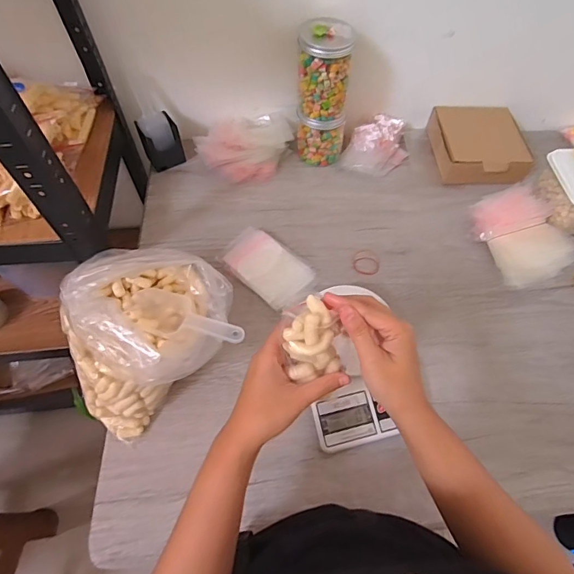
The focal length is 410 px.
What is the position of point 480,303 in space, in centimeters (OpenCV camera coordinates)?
(31.2, 2.6, 63.8)

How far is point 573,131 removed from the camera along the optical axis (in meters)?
0.83

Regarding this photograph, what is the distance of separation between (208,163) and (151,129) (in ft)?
0.38

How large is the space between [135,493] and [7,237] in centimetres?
39.0

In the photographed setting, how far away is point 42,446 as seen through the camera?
147.9 centimetres

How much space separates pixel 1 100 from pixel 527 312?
739mm

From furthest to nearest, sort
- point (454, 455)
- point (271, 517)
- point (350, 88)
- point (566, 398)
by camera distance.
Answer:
1. point (350, 88)
2. point (566, 398)
3. point (271, 517)
4. point (454, 455)

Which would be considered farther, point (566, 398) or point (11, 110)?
point (566, 398)

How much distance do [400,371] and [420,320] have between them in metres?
0.29

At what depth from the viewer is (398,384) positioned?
0.34 m

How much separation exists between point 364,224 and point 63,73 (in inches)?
23.12

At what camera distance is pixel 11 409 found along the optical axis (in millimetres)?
1342

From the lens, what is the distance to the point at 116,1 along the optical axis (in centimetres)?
62.9

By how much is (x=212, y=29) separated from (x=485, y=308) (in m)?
0.65

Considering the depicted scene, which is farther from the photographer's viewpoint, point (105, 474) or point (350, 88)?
point (350, 88)

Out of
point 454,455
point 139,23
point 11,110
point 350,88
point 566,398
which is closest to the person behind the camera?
point 454,455

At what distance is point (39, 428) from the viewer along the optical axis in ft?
4.83

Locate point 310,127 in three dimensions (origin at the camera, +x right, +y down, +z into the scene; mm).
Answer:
(44, -292, 729)

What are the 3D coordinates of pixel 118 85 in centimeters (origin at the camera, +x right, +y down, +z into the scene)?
(-29.2, -35.3, 71.8)

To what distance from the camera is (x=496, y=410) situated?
564mm

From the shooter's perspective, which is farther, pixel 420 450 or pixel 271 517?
pixel 271 517

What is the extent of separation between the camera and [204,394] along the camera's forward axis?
0.57m

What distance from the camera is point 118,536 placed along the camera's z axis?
0.50 meters
